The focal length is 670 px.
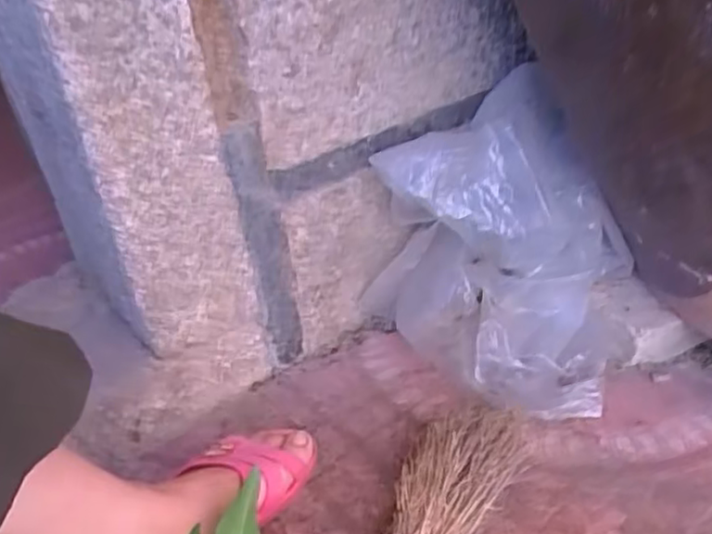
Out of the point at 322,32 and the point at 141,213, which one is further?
the point at 322,32

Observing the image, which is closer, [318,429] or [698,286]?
[698,286]

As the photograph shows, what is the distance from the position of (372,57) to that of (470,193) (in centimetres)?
15.7

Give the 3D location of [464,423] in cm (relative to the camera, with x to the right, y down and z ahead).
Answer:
(8.6, 12.3, 52.5)

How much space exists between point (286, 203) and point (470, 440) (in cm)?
26.3

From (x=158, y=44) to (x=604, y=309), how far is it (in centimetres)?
45.8

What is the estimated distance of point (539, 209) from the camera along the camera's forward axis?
0.646 metres

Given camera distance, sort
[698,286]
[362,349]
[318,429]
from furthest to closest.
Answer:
[362,349] > [318,429] > [698,286]

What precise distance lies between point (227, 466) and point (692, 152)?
1.312 ft

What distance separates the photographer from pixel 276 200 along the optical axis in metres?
0.602

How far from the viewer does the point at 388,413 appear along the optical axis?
2.020 ft

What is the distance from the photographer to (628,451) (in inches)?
21.71

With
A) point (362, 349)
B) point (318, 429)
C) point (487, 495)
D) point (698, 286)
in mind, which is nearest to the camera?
point (487, 495)

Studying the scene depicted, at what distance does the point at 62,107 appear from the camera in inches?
18.87

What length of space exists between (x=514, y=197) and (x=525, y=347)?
146mm

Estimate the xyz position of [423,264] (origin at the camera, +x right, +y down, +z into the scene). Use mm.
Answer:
(75, -3, 750)

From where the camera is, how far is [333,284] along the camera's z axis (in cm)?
68.1

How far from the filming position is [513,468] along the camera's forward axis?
48.7 centimetres

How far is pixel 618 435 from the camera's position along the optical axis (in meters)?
0.565

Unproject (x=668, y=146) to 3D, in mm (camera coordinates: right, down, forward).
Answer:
(208, -80, 445)

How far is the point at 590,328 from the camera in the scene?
63.2cm

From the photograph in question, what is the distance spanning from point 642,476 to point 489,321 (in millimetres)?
183

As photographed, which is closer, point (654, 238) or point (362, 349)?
point (654, 238)
